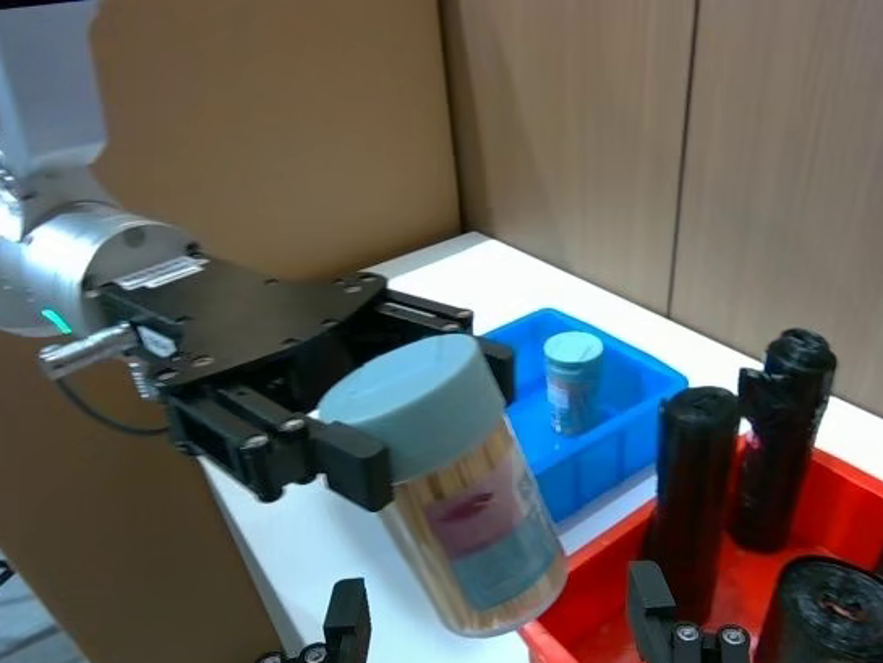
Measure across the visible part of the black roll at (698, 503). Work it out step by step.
Real size ≈ 3.5 cm
Endpoints: (658, 498), (724, 507)
Apparent size = √((724 - 658)² + (507 - 498)²) = 67 px
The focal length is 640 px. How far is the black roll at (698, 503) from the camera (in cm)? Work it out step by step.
Distance = focal length · real size / apparent size = 640 · 3.5 / 67 = 33.4 cm
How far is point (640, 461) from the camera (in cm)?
52.2
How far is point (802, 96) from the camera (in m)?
0.508
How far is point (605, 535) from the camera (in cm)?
38.6
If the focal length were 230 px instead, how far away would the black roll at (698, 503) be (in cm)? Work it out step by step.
Distance = focal length · real size / apparent size = 230 · 3.5 / 67 = 12.0 cm
